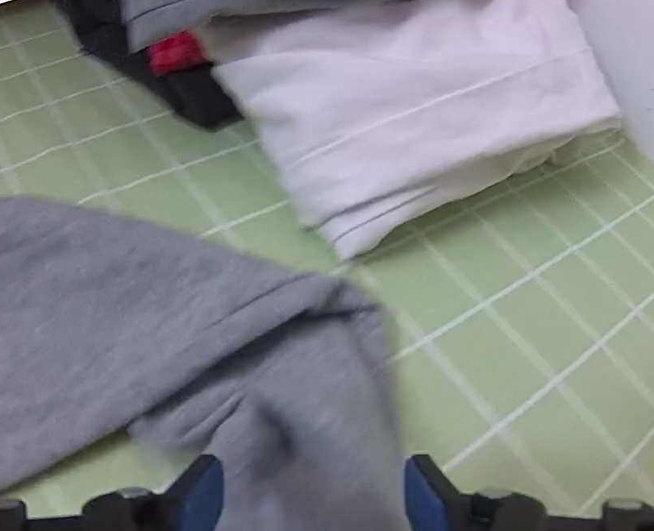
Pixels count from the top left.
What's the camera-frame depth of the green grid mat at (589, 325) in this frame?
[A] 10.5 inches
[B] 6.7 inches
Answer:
A
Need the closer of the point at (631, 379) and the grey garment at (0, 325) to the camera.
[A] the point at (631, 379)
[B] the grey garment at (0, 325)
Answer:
B
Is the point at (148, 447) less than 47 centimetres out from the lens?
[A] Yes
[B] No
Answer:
A
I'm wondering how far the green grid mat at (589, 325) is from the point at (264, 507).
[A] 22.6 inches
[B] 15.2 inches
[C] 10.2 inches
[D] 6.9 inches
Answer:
D
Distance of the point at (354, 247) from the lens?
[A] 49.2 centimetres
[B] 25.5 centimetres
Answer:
B
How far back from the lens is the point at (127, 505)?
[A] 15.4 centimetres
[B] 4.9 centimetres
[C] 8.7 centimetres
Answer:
C
